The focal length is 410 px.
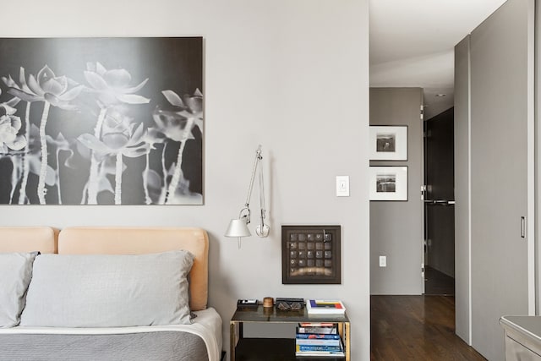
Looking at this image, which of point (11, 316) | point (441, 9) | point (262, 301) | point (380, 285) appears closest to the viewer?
point (11, 316)

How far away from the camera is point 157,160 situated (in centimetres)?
258

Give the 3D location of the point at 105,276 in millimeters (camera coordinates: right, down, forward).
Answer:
(-847, 494, 2096)

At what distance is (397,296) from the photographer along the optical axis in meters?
5.04

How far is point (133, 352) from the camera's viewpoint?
1699 mm

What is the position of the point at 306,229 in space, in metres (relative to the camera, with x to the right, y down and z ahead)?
(0.22, 0.31, 2.55)

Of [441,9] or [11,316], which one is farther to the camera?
[441,9]

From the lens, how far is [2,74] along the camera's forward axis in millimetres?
2621

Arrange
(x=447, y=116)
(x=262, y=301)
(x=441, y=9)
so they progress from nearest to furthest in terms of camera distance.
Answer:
(x=262, y=301) < (x=441, y=9) < (x=447, y=116)

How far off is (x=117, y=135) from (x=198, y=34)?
83 cm

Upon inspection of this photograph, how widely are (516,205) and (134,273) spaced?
247cm

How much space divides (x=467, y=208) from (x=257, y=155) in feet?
6.67

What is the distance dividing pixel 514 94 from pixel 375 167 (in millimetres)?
2456

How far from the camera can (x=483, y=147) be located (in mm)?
3223

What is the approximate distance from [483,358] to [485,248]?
85cm

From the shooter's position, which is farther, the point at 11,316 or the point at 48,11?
the point at 48,11

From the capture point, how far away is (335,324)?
7.56 feet

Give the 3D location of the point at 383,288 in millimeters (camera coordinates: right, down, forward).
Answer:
(1404, 1346, 5090)

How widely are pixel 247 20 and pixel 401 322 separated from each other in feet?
10.4

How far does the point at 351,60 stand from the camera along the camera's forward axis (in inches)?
102

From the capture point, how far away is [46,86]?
2.61 m

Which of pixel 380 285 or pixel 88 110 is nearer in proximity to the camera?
pixel 88 110

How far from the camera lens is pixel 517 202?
2.75 m
